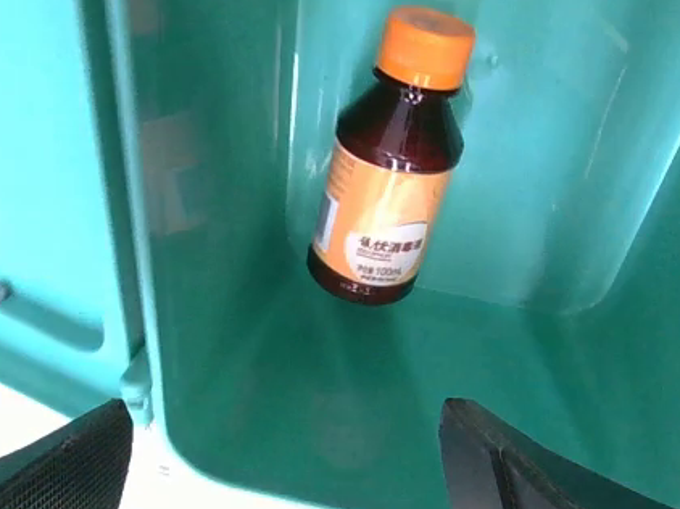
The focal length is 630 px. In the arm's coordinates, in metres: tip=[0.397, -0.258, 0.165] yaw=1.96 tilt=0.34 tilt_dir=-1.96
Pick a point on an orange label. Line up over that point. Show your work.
Orange label: pixel (377, 215)
Where the gripper would land: (359, 233)
Gap right in the picture ≈ 0.006 m
Gap up in the picture ≈ 0.008 m
Picture right, in the arm's axes = (cos(yaw), sin(yaw)) = (cos(1.96), sin(1.96)) = (-0.379, 0.925)
Picture up, in the arm's axes = (-sin(yaw), cos(yaw)) = (-0.925, -0.379)
Move = gap right × picture right + gap up × picture up = 0.006 × (-0.379, 0.925) + 0.008 × (-0.925, -0.379) = (-0.010, 0.003) m
New position = tip + move = (0.397, -0.258) + (-0.010, 0.003) = (0.387, -0.255) m
Distance to move = √((-0.010)² + 0.003²) = 0.010 m
Lined up already (within 0.02 m)? 0.010 < 0.02, so yes
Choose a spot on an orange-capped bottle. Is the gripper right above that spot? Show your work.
Orange-capped bottle: pixel (398, 137)
Where the gripper would land: (359, 233)
Gap right in the picture ≈ 0.011 m
Gap up in the picture ≈ 0.034 m
Picture right, in the arm's axes = (cos(yaw), sin(yaw)) = (cos(1.96), sin(1.96)) = (-0.379, 0.925)
Picture up, in the arm's axes = (-sin(yaw), cos(yaw)) = (-0.925, -0.379)
Move = gap right × picture right + gap up × picture up = 0.011 × (-0.379, 0.925) + 0.034 × (-0.925, -0.379) = (-0.036, -0.003) m
New position = tip + move = (0.397, -0.258) + (-0.036, -0.003) = (0.361, -0.261) m
Distance to move = √((-0.036)² + (-0.003)²) = 0.036 m
Lined up (within 0.02 m)? 0.036 ≥ 0.02, so no
